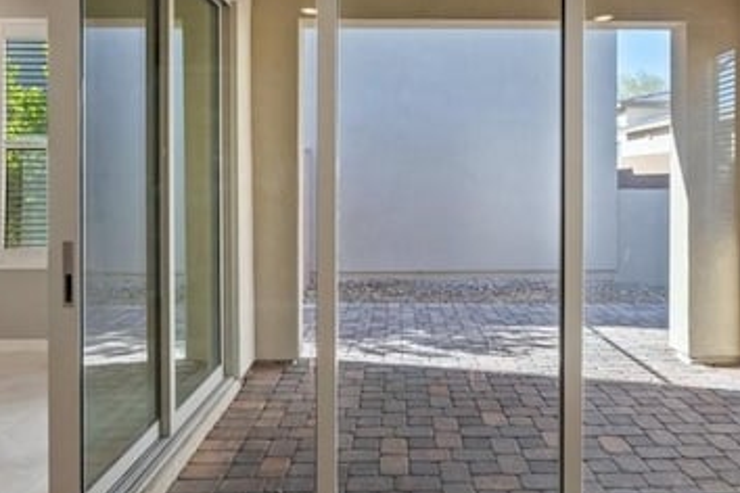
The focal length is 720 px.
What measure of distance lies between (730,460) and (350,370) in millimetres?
1568

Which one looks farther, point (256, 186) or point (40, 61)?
point (40, 61)

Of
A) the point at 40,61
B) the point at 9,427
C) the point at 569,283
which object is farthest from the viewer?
the point at 40,61

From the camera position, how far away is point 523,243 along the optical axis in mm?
2812

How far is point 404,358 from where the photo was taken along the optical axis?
2.95 m

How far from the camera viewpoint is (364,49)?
2.75m

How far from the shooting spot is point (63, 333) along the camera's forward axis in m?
2.73

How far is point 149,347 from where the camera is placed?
3.23 m

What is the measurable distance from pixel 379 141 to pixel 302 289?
0.65 meters

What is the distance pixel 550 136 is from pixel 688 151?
579 mm

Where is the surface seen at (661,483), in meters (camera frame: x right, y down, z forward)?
(1.15, 0.93, 2.84)

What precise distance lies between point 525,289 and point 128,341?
5.45 ft

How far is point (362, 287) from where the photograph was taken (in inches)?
113

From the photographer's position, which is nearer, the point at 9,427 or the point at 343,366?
the point at 343,366

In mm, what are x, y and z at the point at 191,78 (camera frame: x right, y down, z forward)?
(-746, -711, 3047)

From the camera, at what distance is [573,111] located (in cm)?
267

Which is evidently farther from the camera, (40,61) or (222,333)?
(40,61)

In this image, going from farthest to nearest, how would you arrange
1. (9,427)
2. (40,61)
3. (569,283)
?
(40,61)
(9,427)
(569,283)

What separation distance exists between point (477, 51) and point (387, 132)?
1.58ft

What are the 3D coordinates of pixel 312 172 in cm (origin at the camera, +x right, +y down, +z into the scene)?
(-22, -29, 279)

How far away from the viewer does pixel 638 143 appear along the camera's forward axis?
9.10ft

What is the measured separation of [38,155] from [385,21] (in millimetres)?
4060

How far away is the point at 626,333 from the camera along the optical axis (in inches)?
111
